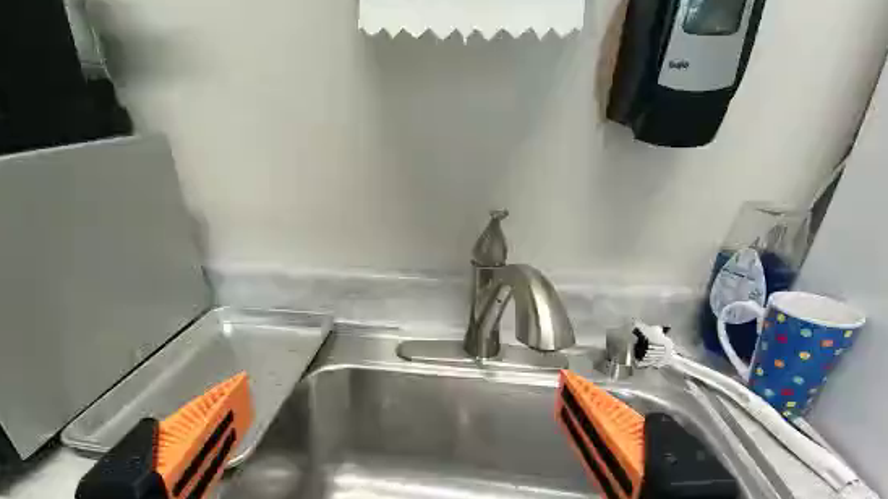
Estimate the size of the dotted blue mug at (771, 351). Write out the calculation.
Physical size ≈ 13.0 cm
Edge pixels: (749, 385), (808, 294)
Size in pixels = √((808 - 749)² + (385 - 294)²) = 108 px
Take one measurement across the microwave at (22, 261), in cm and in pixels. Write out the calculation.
Physical size ≈ 29.8 cm
Edge pixels: (6, 156), (51, 438)
Size in pixels = √((51 - 6)² + (438 - 156)²) = 286 px
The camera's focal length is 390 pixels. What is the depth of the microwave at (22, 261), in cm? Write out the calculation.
Depth = focal length · physical size / size in pixels = 390 · 29.8 / 286 = 40.6 cm
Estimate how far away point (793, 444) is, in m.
0.42
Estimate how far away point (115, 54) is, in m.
0.58
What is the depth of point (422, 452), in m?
0.62
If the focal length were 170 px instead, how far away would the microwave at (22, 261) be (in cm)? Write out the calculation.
Depth = focal length · physical size / size in pixels = 170 · 29.8 / 286 = 17.7 cm
